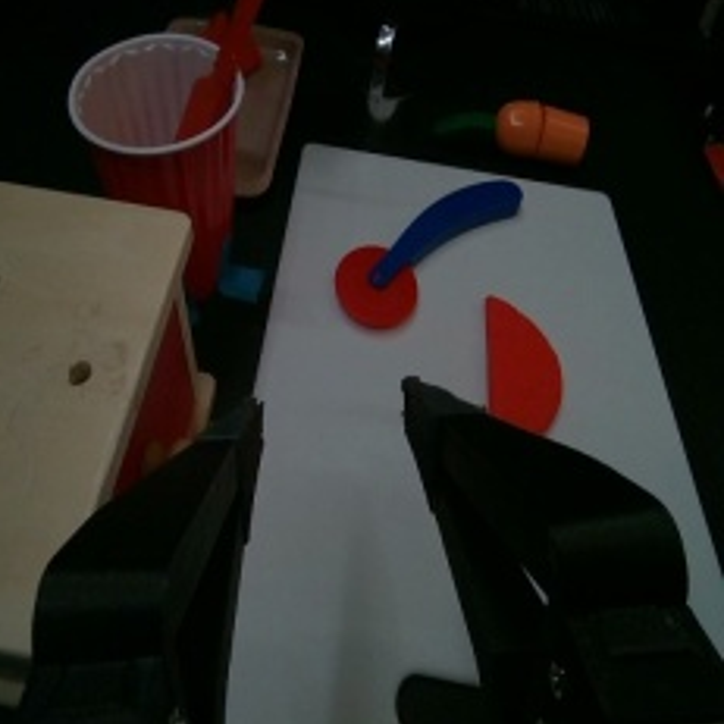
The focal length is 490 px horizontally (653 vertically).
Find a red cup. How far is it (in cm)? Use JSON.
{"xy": [130, 98], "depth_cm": 32.1}
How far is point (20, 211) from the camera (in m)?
0.231
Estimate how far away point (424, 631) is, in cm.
25.5
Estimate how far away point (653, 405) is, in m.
0.332
